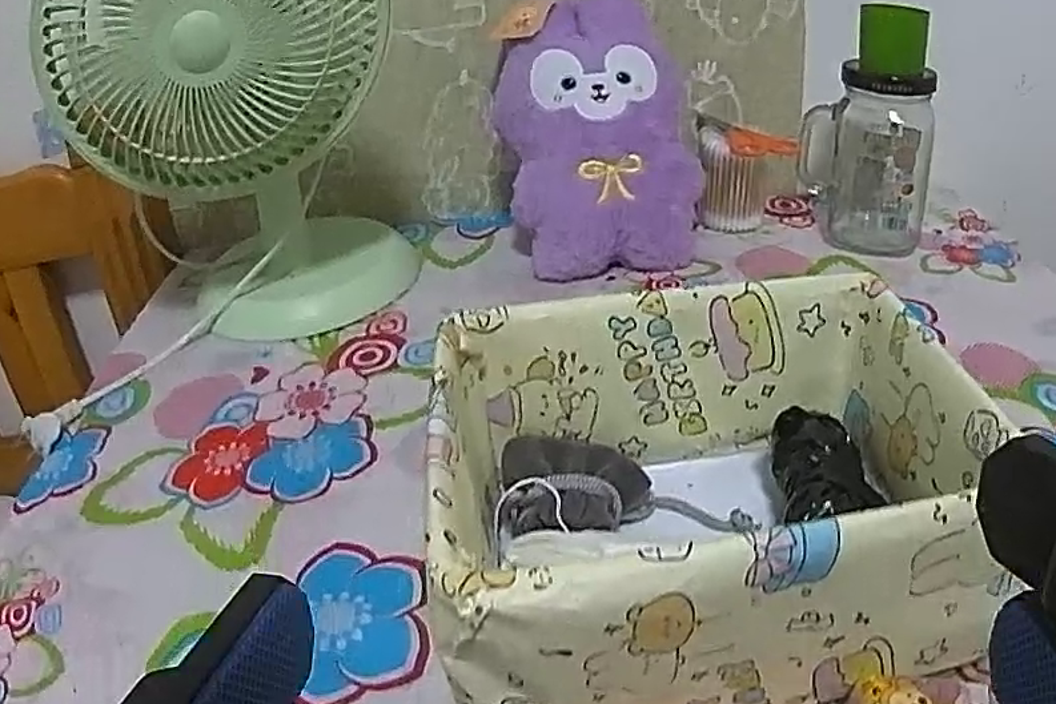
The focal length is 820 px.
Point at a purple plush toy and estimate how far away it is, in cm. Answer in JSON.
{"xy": [597, 152], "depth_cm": 54.7}
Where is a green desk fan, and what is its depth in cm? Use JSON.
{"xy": [225, 72], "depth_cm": 37.9}
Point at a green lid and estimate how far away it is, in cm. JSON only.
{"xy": [895, 40], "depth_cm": 53.0}
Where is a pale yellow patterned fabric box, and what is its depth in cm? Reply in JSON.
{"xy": [675, 631], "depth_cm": 22.1}
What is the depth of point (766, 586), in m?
0.223
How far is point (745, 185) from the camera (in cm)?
62.6
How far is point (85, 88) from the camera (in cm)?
36.7
